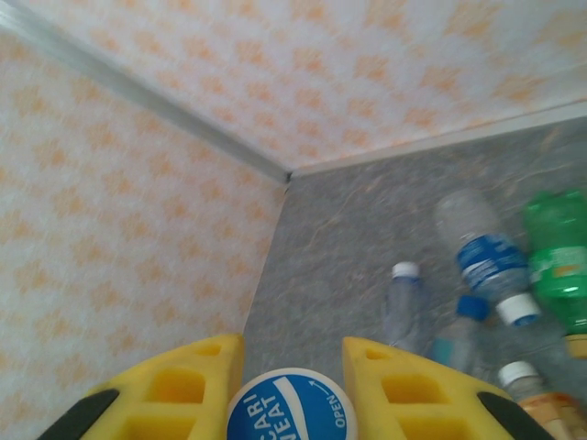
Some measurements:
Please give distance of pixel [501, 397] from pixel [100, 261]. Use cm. 75
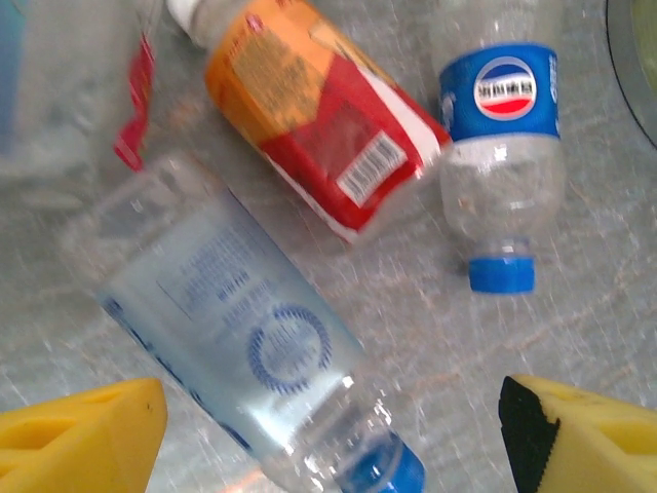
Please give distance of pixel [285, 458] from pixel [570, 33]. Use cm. 31
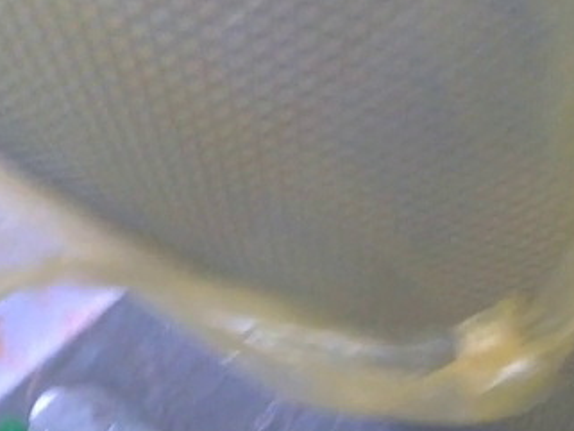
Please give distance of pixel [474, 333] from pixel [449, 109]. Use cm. 4
